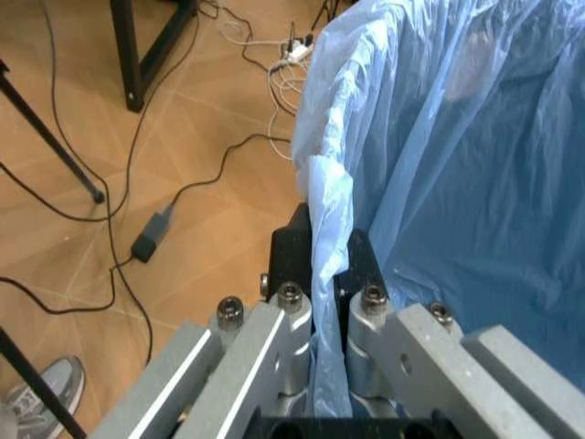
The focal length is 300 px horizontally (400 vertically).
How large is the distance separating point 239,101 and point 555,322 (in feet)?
4.417

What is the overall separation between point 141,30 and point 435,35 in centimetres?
169.5

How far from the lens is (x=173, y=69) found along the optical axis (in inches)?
54.28

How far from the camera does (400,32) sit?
0.145 meters

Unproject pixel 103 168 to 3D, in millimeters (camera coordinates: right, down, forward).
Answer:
(-659, -136, 1027)

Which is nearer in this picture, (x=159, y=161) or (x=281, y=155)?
(x=159, y=161)

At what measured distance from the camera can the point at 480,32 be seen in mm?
158

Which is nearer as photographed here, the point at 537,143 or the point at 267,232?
the point at 537,143

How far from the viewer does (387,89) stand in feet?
0.508

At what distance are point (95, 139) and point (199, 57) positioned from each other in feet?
2.025

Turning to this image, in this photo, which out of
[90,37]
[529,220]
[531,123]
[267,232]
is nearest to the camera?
[531,123]

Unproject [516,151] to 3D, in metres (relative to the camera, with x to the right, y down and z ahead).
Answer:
(0.139, -0.032, 0.181)

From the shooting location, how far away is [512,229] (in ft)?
0.651

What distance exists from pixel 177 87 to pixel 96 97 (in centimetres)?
32.0

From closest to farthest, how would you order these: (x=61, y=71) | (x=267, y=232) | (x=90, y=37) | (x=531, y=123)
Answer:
(x=531, y=123)
(x=267, y=232)
(x=61, y=71)
(x=90, y=37)

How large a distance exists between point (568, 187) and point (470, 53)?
0.282 feet

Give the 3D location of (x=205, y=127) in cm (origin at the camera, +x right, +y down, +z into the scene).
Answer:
(-36.5, -29.4, 124.5)

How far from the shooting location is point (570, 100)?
0.525 ft

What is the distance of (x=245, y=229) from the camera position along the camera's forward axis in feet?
3.429

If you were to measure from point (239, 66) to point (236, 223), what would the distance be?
0.770 meters

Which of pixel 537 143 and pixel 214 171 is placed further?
pixel 214 171

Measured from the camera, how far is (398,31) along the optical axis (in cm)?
14.4

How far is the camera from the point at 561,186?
0.575ft
